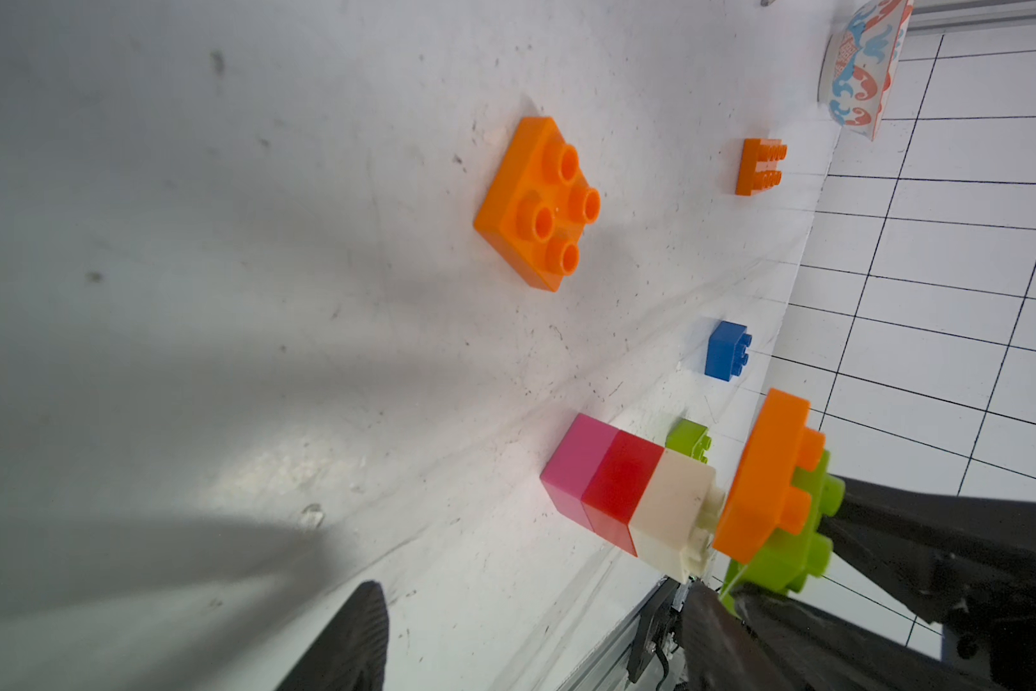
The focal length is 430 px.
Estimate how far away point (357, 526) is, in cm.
10.2
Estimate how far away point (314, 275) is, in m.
0.079
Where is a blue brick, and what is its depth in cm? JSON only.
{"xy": [730, 341], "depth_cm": 31.9}
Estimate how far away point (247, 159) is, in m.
0.066
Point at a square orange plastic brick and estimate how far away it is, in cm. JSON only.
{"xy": [542, 203], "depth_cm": 10.5}
